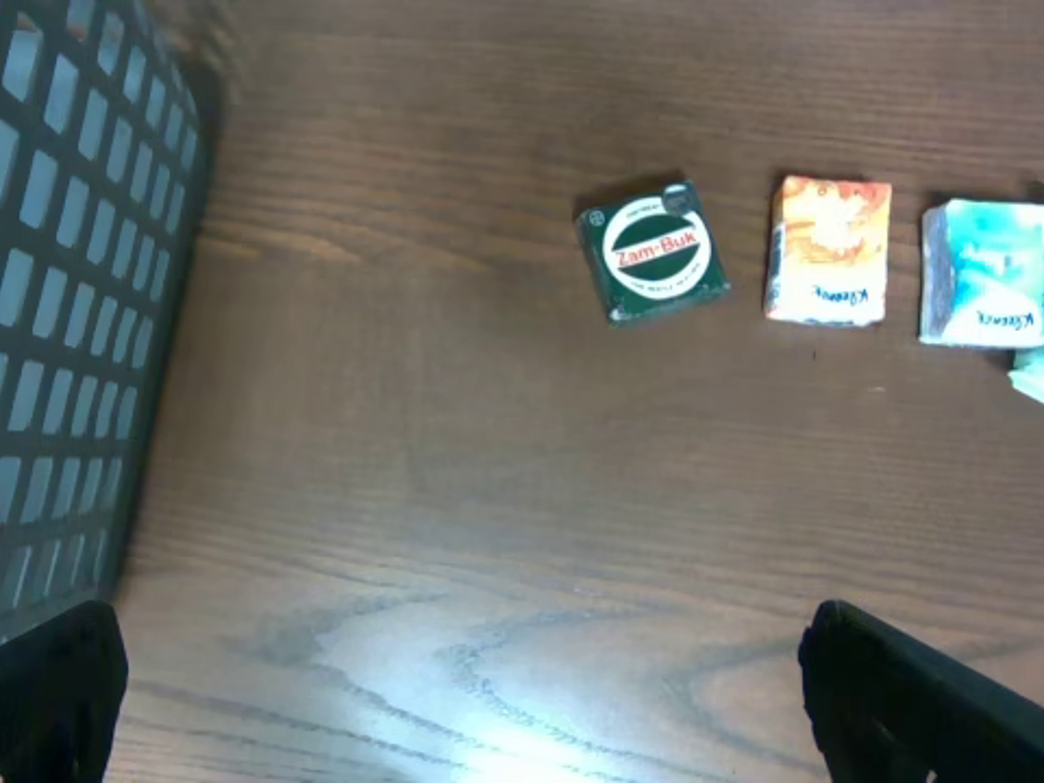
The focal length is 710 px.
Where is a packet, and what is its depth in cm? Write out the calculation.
Location: (829, 246)
Opposite edges: (823, 322), (835, 181)
Size in the image = √((835 - 823)² + (322 - 181)²) = 142 px
Actual size ≈ 7.6 cm
Distance from the camera = focal length × actual size / size in the image = 710 × 7.6 / 142 = 38.0 cm
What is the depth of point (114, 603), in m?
0.393
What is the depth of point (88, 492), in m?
0.334
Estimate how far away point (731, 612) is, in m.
0.373
